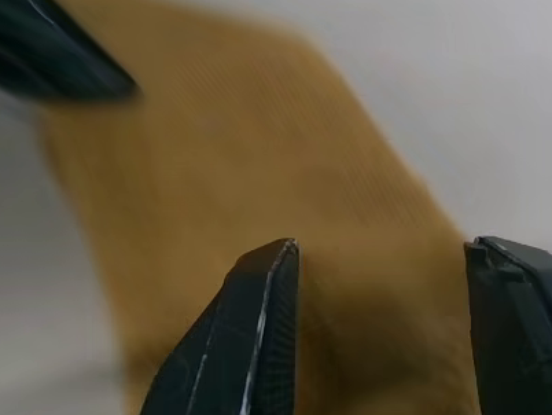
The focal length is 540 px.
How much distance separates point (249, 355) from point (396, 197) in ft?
0.214

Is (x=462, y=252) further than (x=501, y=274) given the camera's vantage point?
Yes

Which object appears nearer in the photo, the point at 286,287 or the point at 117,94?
the point at 286,287

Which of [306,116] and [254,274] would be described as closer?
[254,274]

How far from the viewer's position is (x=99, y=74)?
13.6 cm

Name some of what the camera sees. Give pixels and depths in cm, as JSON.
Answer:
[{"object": "yellow fabric", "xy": [312, 206], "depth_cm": 11.7}]

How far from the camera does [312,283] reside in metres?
0.103

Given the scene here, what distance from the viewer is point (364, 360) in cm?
9.5

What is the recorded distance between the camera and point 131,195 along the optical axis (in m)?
0.122

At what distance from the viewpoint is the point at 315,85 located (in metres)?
0.146

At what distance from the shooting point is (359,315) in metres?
0.100

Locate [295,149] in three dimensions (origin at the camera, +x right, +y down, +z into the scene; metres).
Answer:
(0.005, -0.014, 0.129)

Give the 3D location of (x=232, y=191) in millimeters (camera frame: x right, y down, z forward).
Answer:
(-9, -3, 121)

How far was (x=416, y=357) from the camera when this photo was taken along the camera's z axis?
0.303 feet

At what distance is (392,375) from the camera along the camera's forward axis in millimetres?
92

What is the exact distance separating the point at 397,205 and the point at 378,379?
41 mm
